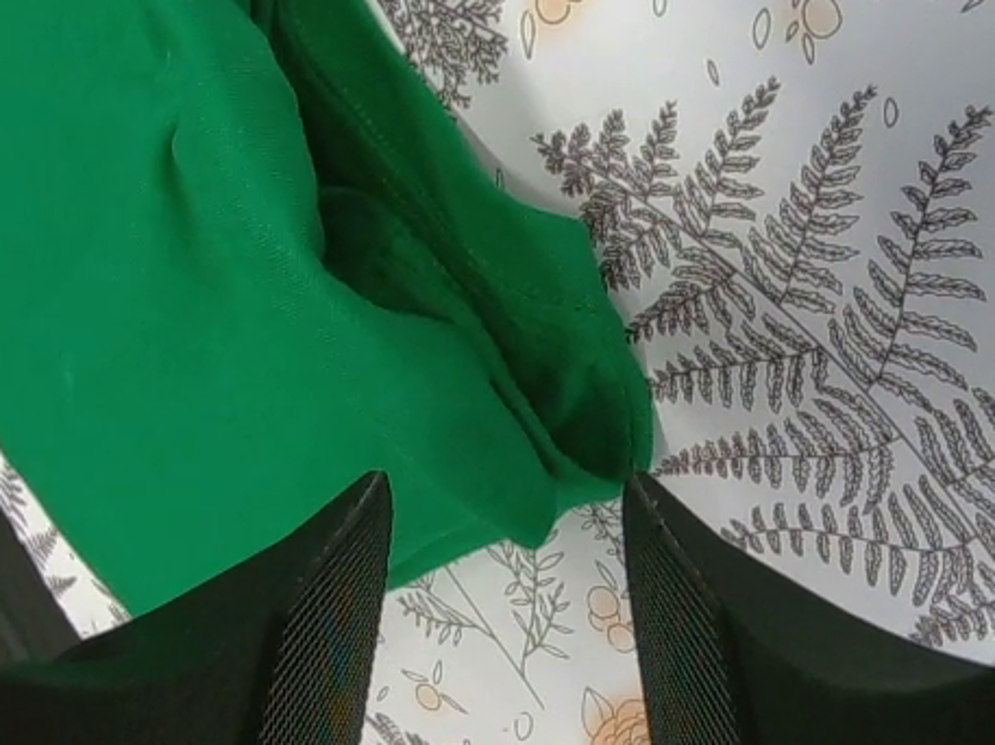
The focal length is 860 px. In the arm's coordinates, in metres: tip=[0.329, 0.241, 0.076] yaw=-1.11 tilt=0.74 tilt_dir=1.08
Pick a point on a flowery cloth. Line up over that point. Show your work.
Flowery cloth: at (863, 103)
Where the gripper would land: (614, 407)
Offset right in the image ≈ 0.045 m
Offset up in the image ≈ 0.065 m
Image right, in the arm's axes = (cos(yaw), sin(yaw)) = (cos(-1.11), sin(-1.11)) = (0.445, -0.896)
Image up, in the arm's axes = (-sin(yaw), cos(yaw)) = (0.896, 0.445)
Move = offset right × image right + offset up × image up = 0.045 × (0.445, -0.896) + 0.065 × (0.896, 0.445) = (0.078, -0.011) m
New position = tip + move = (0.329, 0.241) + (0.078, -0.011) = (0.407, 0.230) m
Distance to move = √(0.078² + (-0.011)²) = 0.079 m
Lined up already (within 0.02 m)? 0.079 ≥ 0.02, so no
